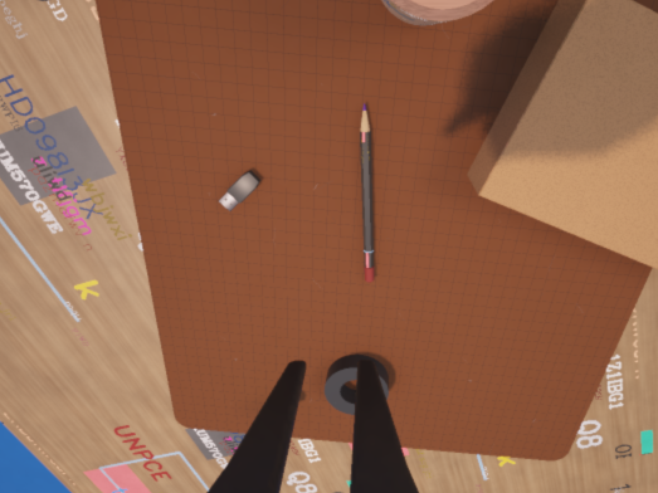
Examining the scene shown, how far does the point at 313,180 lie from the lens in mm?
338

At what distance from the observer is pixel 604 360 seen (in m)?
0.378

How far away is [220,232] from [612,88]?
30.0cm

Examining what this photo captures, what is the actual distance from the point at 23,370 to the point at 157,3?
39.7 cm

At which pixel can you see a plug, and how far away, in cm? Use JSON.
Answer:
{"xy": [240, 190], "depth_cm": 34.1}

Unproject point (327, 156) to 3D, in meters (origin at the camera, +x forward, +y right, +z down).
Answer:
(0.328, 0.000, -0.069)

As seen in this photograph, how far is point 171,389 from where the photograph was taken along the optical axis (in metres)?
0.461

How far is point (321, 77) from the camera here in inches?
11.95

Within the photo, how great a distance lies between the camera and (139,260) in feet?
1.294

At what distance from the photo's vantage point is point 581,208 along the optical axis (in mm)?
269

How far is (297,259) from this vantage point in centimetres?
37.2

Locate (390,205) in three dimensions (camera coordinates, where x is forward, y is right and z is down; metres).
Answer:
(0.339, 0.050, -0.033)

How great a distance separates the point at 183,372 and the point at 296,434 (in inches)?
5.49

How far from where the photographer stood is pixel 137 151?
34.7cm

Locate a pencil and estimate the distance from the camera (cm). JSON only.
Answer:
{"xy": [366, 195], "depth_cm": 32.9}
